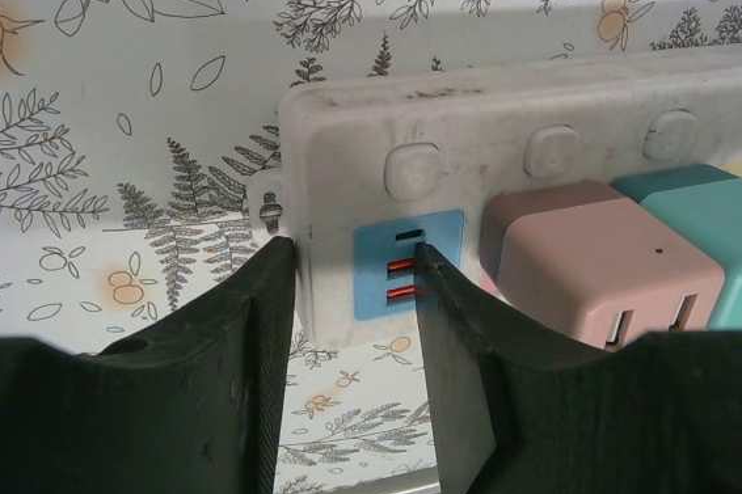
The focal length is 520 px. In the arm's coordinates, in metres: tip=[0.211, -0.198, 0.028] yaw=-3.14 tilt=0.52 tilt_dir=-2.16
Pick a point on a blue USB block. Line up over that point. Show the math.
Blue USB block: at (387, 265)
Spot straight below the gripper: (353, 250)
Gap right in the image ≈ 0.008 m
Gap up in the image ≈ -0.003 m
Image right, in the arm's axes = (cos(yaw), sin(yaw)) = (cos(-3.14), sin(-3.14)) = (-1.000, -0.002)
Image up, in the arm's axes = (-sin(yaw), cos(yaw)) = (0.002, -1.000)
Move = gap right * image right + gap up * image up = 0.008 * (-1.000, -0.002) + (-0.003) * (0.002, -1.000) = (-0.008, 0.003) m
Goal = tip + move = (0.211, -0.198) + (-0.008, 0.003) = (0.203, -0.195) m
Length of the move = sqrt((-0.008)^2 + 0.003^2) = 0.009 m
Already lined up (within 0.02 m)? 0.009 < 0.02, so yes
